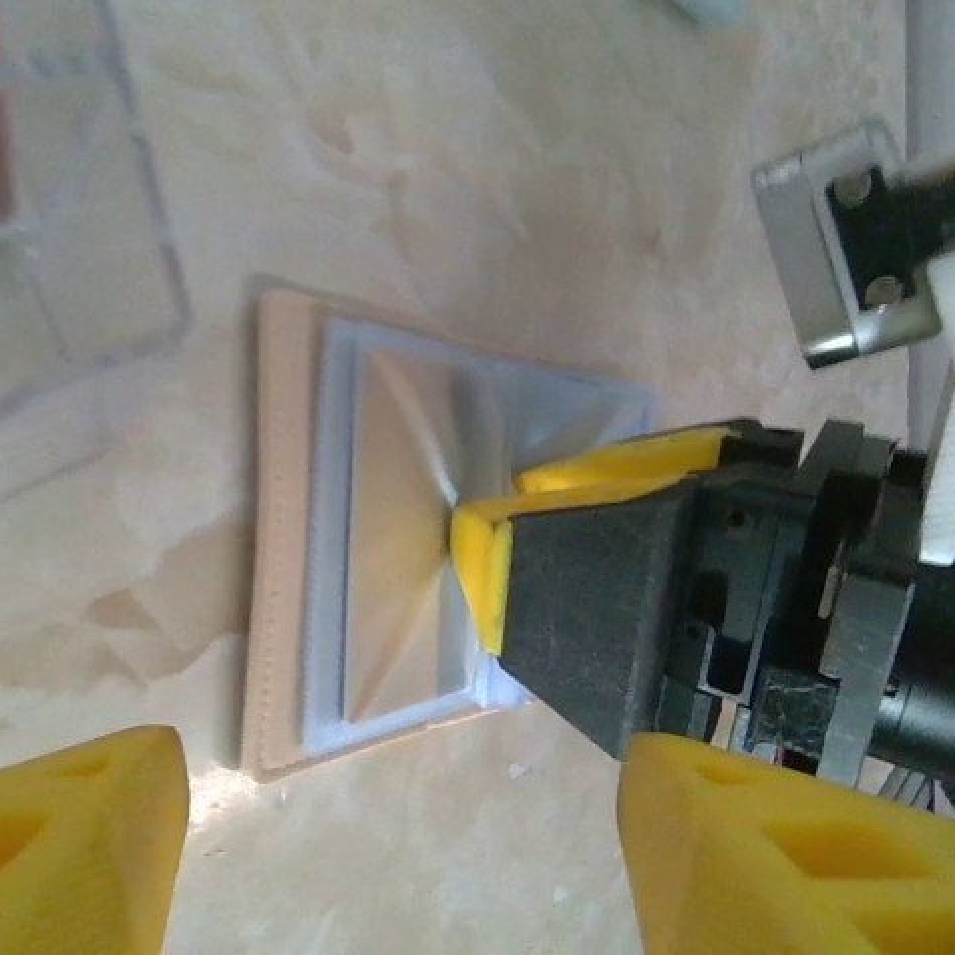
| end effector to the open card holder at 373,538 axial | 8.9cm |
